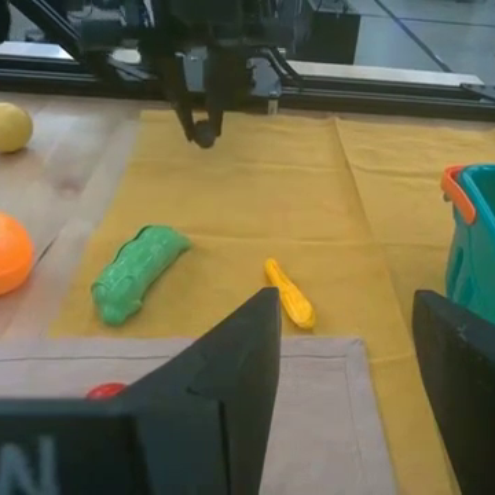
Does the end effector need a leftward or rightward shift to align with the green cucumber?
Answer: left
How far is the green cucumber from me, looking through this camera (centimetres)?
Answer: 28.4
